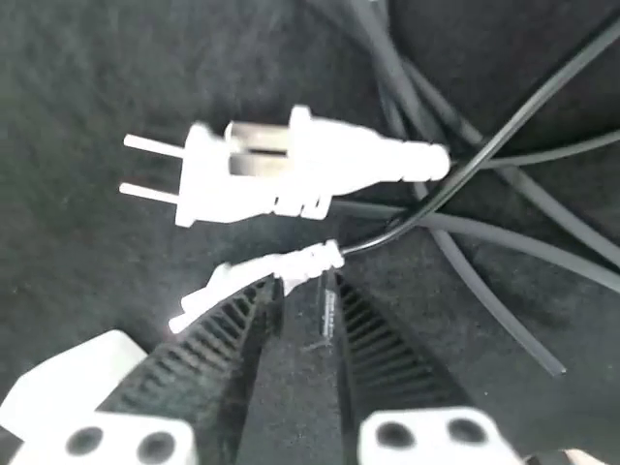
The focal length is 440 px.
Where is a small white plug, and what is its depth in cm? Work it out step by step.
Location: (287, 171)
Opposite edges: (182, 169), (447, 155)
Span in pixels = sqrt((447 - 182)**2 + (169 - 155)**2) = 265 px
Actual span ~ 6.2 cm
Depth = focal length * actual span / span in pixels = 440 * 6.2 / 265 = 10.3 cm
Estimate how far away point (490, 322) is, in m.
0.142
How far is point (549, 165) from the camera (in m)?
0.113
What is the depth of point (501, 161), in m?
0.109
